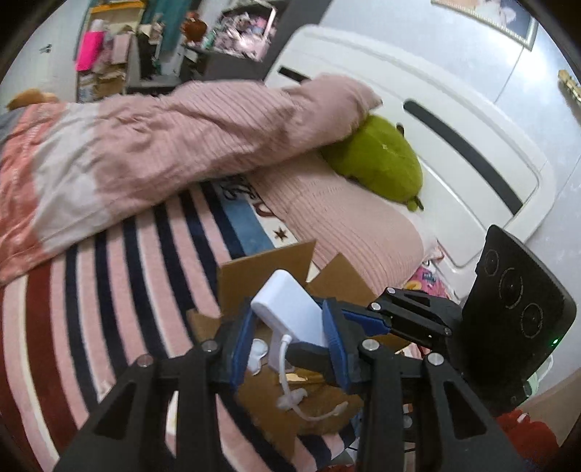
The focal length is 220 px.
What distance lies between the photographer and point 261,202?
545 millimetres

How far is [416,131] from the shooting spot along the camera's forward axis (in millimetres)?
594

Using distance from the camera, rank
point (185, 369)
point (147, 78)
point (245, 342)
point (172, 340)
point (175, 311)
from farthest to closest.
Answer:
point (147, 78) > point (175, 311) > point (172, 340) > point (245, 342) > point (185, 369)

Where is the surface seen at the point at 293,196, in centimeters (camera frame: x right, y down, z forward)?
(0.8, -11.5, 51.6)

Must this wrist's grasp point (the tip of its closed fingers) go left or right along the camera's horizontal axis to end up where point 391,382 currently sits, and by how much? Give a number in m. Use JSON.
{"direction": "right", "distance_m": 0.033}

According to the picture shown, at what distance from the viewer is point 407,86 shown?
562 millimetres

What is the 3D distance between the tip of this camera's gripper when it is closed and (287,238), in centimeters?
37.3

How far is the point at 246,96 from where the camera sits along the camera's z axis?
1.226 ft

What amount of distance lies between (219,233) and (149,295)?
0.194 m

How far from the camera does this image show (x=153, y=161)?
0.326 m

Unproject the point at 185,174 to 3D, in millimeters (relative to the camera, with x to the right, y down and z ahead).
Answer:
(-191, -130, 359)

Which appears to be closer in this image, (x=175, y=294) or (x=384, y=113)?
(x=175, y=294)

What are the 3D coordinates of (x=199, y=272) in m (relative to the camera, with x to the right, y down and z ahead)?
(-0.159, 0.046, 0.368)

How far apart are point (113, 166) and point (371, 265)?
52.5 centimetres

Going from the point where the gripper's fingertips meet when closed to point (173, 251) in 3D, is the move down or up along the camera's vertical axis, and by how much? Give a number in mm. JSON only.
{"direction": "up", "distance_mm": 24}

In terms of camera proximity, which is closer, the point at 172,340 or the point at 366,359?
the point at 366,359

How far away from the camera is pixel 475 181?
1.595 feet

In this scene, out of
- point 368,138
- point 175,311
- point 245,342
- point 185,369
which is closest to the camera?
point 185,369

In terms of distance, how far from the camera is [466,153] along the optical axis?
19.12 inches

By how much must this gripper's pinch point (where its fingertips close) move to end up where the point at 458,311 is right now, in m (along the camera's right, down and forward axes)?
(0.136, 0.018, 0.004)

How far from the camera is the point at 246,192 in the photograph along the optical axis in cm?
55.0

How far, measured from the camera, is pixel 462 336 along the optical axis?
0.368 feet

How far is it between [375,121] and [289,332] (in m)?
0.675

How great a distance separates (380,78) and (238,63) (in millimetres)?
808

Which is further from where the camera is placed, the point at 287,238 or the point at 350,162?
the point at 350,162

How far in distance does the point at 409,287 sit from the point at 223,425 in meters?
0.472

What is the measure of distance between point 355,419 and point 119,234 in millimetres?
550
